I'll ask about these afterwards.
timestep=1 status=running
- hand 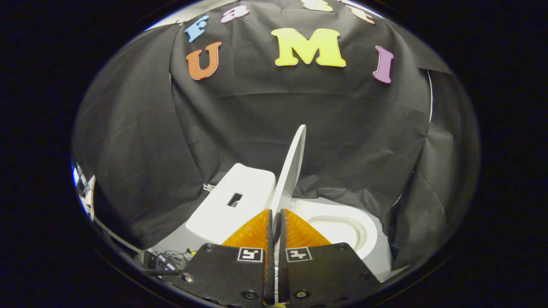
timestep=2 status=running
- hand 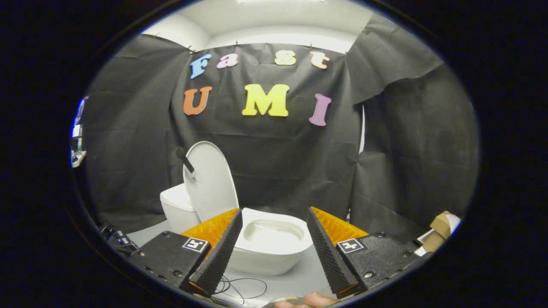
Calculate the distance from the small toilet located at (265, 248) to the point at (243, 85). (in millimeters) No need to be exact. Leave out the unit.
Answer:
1356
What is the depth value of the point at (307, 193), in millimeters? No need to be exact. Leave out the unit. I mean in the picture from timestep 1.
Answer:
1183
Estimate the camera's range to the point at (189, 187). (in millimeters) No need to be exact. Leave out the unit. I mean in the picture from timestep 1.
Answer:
1082
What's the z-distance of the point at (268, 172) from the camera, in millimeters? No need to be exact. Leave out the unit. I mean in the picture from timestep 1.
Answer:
555
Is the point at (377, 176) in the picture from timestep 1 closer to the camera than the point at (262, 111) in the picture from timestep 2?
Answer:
yes
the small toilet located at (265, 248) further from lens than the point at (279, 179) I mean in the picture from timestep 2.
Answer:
no
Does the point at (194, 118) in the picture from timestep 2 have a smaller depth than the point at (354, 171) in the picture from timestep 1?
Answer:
no
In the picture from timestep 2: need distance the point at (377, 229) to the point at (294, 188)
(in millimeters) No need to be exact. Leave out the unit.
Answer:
822
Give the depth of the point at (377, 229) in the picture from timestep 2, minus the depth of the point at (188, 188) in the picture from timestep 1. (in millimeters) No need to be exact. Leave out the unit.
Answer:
-545
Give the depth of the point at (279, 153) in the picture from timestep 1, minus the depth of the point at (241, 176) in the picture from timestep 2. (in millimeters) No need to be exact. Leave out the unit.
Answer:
-160
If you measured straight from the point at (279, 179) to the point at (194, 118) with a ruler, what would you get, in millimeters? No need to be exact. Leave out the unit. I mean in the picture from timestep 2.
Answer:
1094
